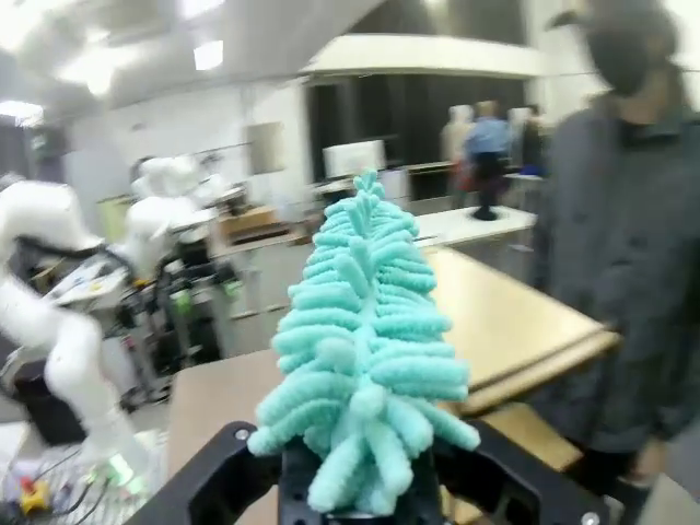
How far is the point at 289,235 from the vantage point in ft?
7.373

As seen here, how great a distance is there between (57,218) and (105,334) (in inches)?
74.80

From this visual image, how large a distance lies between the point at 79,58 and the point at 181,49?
106.1cm

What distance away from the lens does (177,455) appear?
70.2 cm

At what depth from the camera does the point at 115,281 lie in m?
2.103

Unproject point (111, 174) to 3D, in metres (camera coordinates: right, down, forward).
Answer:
(-3.274, -1.368, 4.603)

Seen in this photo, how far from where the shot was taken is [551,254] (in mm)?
669

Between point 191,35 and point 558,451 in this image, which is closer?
point 558,451

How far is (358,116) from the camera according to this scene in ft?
18.222

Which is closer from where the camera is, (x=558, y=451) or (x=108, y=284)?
(x=558, y=451)

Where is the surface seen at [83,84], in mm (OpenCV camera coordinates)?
(-2945, -2097, 3288)

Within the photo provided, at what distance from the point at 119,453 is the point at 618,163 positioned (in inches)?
45.98

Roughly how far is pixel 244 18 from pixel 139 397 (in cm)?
319.0

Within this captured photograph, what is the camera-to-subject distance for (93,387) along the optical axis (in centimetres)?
71.5

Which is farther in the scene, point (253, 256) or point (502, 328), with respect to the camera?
point (253, 256)

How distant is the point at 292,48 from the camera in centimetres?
379.7

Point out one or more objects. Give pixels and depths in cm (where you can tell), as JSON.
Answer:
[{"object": "shelf", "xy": [503, 317], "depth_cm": 41.7}, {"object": "duster", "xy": [366, 328]}]

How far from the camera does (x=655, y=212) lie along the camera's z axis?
448 millimetres
